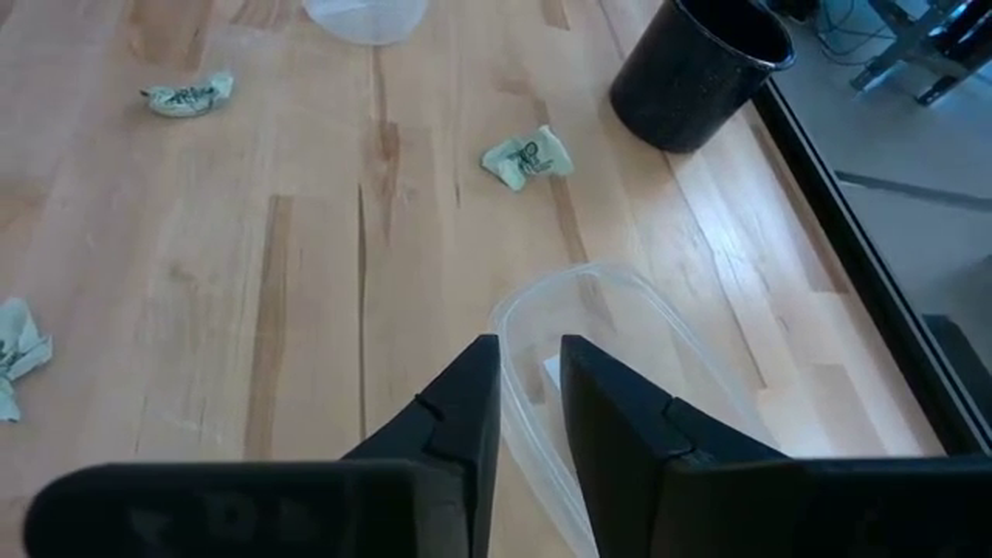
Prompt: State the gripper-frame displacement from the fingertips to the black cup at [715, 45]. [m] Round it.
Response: Right 0.13 meters / up 0.08 meters / forward 0.25 meters

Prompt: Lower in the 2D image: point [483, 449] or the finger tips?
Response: Point [483, 449]

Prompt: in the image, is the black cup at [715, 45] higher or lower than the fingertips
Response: Higher

